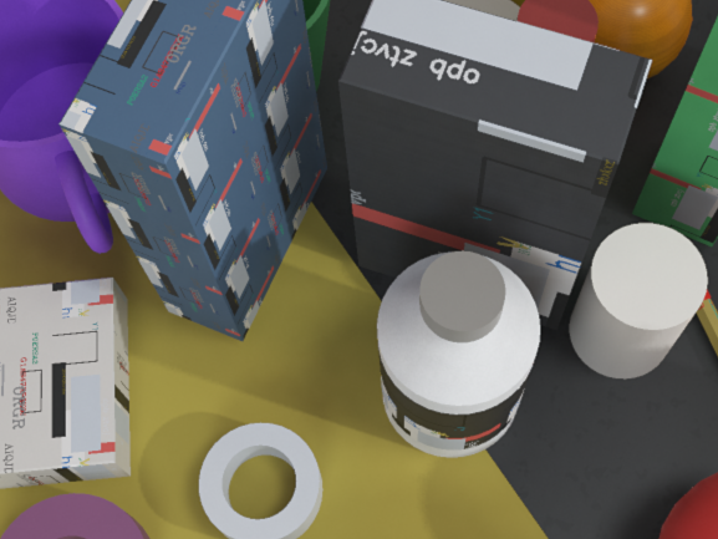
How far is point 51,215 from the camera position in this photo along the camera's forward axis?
554 millimetres

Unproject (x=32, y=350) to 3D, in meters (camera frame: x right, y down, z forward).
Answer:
(-0.143, 0.036, 0.503)

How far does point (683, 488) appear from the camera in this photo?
19.58 inches

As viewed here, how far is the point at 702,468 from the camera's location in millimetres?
500

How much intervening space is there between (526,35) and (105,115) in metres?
0.14

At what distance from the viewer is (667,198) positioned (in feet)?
1.70

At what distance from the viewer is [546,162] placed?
38.7 centimetres

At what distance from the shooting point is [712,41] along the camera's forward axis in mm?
408

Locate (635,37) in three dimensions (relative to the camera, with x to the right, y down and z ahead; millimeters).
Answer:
(126, -106, 525)

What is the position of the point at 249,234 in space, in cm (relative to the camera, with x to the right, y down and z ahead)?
(-4.6, -1.4, 47.8)

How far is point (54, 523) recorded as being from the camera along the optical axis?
48.5 cm

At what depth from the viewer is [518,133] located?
14.84 inches

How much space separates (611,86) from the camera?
0.38 m
